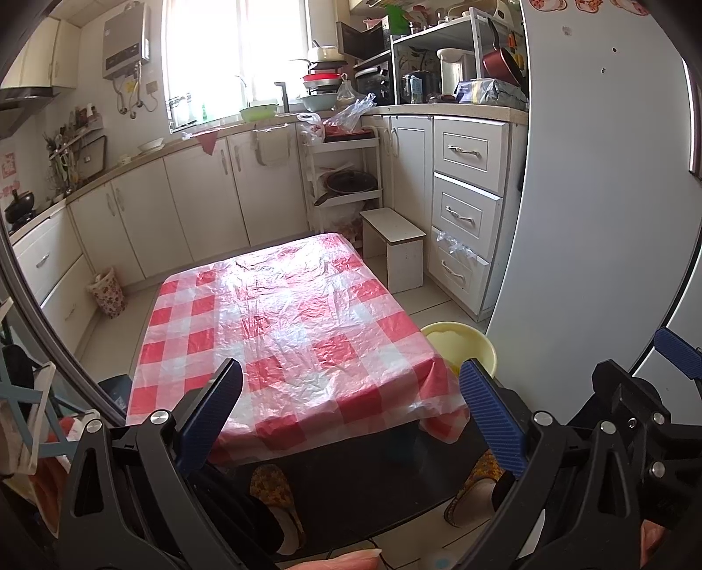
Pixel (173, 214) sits 123.9cm from the camera.
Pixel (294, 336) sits 42.8cm from the camera.
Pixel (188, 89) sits 128.6cm from the camera.
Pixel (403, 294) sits 118.1cm from the camera.
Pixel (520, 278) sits 52.2cm from the camera.
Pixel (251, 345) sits 41.7cm from the camera.
